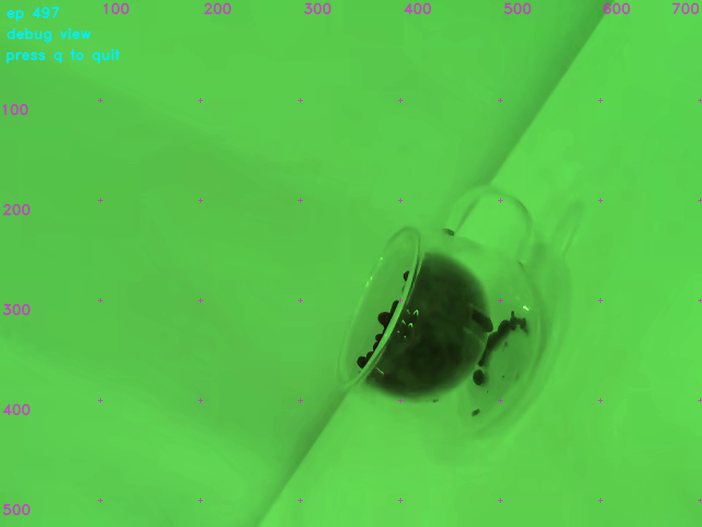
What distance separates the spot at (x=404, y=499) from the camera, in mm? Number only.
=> 376
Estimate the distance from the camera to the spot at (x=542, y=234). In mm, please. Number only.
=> 360
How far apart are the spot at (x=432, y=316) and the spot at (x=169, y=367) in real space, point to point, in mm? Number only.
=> 375
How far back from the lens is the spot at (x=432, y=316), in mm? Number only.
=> 291
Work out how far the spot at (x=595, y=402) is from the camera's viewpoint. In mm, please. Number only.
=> 251
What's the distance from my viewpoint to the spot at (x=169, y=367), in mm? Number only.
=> 599
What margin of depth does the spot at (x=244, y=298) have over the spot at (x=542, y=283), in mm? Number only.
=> 229
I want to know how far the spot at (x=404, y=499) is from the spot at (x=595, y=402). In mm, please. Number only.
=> 161
